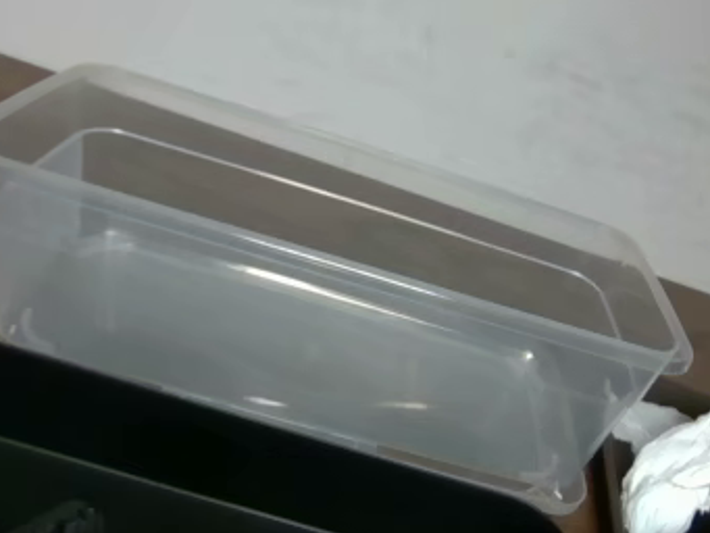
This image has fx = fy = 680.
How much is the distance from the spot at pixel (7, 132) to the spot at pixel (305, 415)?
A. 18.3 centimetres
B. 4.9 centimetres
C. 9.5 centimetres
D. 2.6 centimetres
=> A
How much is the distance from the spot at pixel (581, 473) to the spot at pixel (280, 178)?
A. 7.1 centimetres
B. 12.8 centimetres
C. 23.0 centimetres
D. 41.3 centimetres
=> C
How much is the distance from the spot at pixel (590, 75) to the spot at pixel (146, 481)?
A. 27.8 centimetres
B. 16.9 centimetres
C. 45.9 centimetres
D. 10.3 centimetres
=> C
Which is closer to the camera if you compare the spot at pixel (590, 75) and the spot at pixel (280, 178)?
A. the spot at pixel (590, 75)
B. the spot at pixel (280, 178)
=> B
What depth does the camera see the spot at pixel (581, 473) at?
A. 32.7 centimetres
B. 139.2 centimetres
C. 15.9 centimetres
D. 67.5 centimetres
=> A
